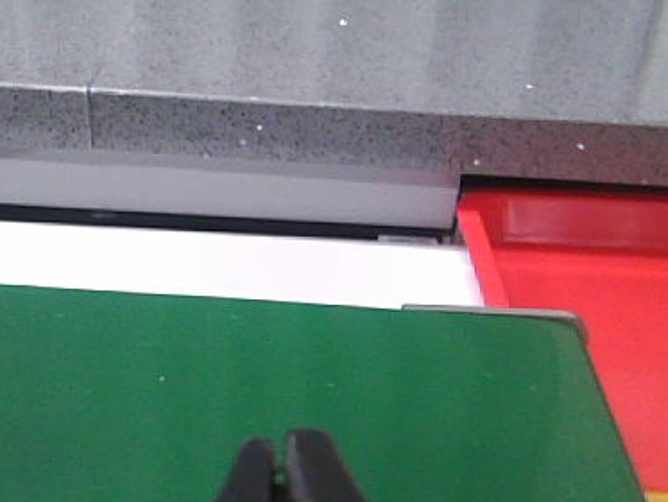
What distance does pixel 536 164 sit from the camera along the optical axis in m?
0.526

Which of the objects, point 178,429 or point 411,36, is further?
point 411,36

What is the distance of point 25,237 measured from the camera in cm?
53.4

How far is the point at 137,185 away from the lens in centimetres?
54.5

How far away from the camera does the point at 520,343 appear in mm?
366

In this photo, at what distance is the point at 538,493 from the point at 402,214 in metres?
0.288

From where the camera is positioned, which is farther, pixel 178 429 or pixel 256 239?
pixel 256 239

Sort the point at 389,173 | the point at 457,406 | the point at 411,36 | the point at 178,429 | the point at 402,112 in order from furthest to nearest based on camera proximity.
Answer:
the point at 411,36, the point at 389,173, the point at 402,112, the point at 457,406, the point at 178,429

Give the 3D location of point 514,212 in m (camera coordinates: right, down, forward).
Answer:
(0.111, -0.024, 0.551)

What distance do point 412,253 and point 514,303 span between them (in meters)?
0.073

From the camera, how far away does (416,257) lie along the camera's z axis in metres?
0.549

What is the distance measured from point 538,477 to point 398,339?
0.083 m

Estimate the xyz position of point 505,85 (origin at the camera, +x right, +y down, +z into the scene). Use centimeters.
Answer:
(10.5, -10.2, 55.2)

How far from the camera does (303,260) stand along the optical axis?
536mm

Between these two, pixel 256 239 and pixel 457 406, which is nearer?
pixel 457 406

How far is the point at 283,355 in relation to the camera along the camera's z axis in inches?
13.58

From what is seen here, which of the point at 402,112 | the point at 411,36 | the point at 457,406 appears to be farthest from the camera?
the point at 411,36

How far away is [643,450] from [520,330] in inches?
4.08

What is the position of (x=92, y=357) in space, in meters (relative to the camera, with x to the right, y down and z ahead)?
(-0.093, 0.041, 0.334)

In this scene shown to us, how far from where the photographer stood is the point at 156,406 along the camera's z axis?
0.314m

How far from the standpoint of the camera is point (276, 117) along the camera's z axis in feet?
1.662

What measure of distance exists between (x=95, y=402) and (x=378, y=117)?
0.259 meters

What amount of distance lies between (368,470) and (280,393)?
0.047 meters
